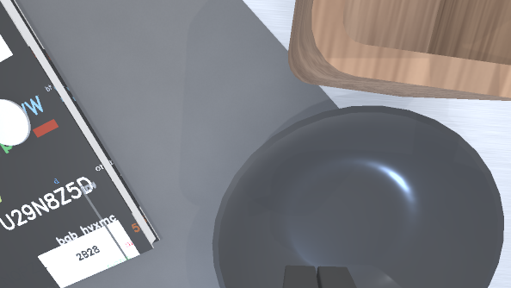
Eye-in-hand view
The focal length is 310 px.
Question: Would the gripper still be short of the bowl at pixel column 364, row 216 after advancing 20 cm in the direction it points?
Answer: Nope

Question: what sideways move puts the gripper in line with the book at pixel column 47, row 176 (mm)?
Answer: 141 mm to the left

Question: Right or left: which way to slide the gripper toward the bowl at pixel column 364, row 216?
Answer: Right

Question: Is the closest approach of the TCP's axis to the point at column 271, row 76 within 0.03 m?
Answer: Nope

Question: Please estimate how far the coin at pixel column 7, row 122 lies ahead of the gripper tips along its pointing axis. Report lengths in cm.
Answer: 7.8 cm

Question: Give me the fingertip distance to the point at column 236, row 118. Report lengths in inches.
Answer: 4.1 in

